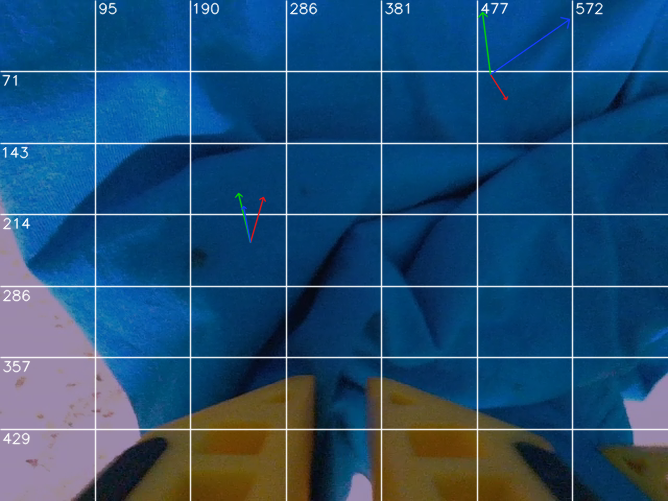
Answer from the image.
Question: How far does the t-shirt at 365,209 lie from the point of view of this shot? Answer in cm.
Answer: 13.1

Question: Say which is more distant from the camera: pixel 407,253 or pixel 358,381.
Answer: pixel 407,253

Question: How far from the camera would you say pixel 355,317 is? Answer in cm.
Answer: 11.0

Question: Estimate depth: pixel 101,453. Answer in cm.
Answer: 13.4

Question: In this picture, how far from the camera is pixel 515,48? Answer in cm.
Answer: 15.5

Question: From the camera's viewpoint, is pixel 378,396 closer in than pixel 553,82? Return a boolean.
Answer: true

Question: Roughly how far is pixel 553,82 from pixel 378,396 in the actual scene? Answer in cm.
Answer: 15.0

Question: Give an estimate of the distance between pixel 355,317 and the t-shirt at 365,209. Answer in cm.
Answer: 3.8

